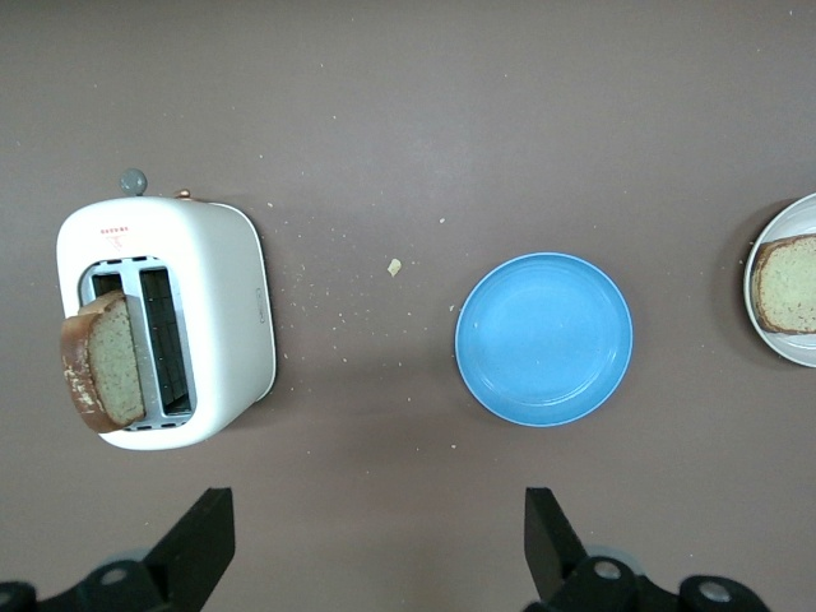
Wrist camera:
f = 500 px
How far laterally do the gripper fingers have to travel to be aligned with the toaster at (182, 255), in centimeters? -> Left 18.1 centimeters
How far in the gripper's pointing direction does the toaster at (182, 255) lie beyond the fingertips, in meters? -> 0.254 meters
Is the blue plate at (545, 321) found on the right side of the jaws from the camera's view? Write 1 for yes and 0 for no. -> 1
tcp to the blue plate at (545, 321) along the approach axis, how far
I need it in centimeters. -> 40.4 centimeters
